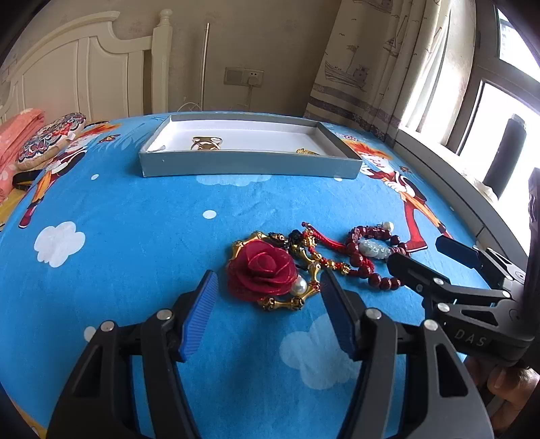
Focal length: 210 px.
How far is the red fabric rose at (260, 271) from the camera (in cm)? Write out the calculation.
Physical span ~ 3.7 cm
Endpoints: (253, 240), (266, 295)
Apparent span = sqrt((266 - 253)**2 + (295 - 240)**2) = 57 px
Depth = focal length * physical span / apparent span = 210 * 3.7 / 57 = 13.6 cm
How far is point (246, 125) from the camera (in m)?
0.360
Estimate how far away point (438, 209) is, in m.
0.288
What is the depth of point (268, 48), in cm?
70.2
